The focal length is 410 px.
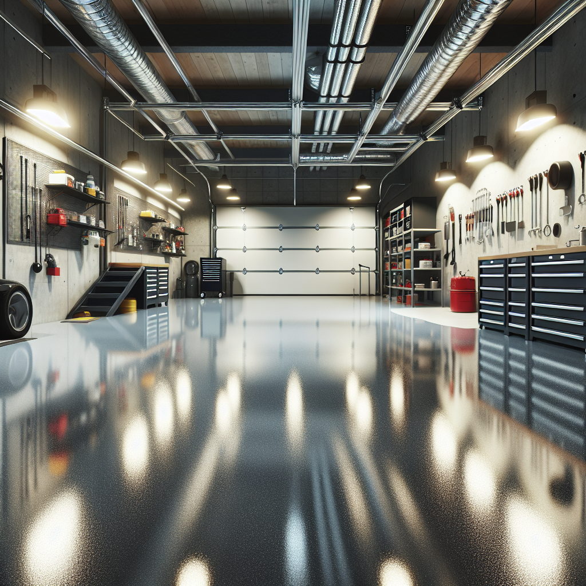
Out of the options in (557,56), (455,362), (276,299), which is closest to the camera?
(455,362)

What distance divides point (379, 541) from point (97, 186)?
7387 mm

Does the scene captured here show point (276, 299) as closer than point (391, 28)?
No

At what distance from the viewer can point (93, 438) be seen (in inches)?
64.1

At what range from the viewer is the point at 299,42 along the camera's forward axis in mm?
4117

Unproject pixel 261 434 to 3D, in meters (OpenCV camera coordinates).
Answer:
(-0.13, 0.57, 1.65)

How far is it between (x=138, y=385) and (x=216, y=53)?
17.5 ft

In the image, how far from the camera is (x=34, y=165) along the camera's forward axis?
17.0 ft

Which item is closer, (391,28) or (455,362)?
(455,362)

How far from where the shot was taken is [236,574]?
0.88m

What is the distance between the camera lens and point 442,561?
3.02ft

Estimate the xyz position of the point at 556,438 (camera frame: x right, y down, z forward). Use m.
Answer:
(1.05, 0.58, 1.63)

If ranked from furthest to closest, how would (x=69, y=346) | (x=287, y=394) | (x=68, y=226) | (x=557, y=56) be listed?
1. (x=68, y=226)
2. (x=557, y=56)
3. (x=69, y=346)
4. (x=287, y=394)

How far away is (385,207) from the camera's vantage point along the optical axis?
12.5 m

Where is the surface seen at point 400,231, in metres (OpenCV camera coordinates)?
(2.64, -1.52, 10.03)

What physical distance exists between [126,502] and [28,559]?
27 centimetres

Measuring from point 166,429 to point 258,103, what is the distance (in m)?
5.67

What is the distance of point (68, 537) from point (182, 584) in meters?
0.36

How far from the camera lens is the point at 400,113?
6.50 m

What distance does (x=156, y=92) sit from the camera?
5.71 metres

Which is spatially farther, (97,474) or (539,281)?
(539,281)

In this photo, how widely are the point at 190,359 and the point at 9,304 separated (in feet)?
6.80

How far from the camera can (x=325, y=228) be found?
13.1m
